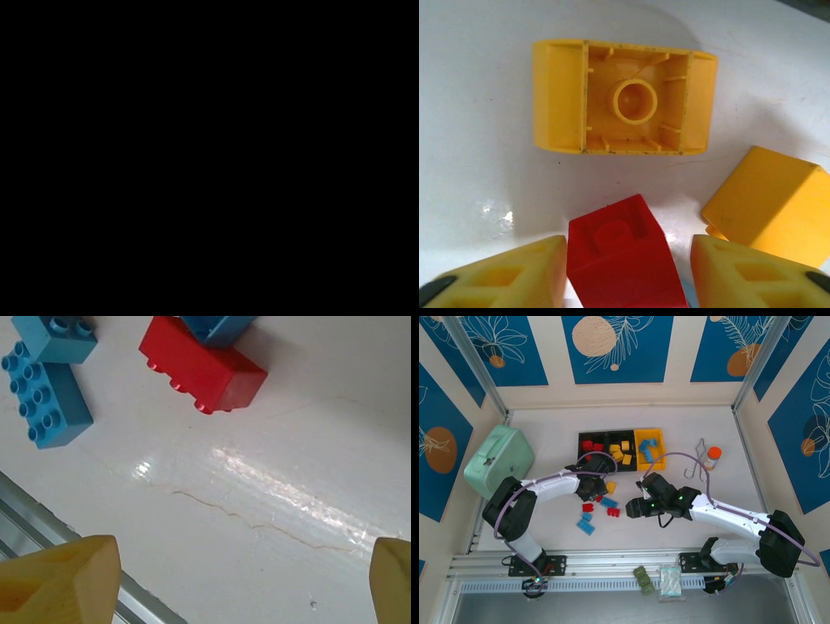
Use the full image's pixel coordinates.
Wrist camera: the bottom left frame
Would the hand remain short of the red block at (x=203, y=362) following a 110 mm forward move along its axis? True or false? False
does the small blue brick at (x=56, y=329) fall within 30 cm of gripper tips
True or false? True
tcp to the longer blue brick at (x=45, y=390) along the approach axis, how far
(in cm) About 14.6 cm
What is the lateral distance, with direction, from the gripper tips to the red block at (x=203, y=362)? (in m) Left by 0.017 m
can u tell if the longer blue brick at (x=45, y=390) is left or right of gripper Left
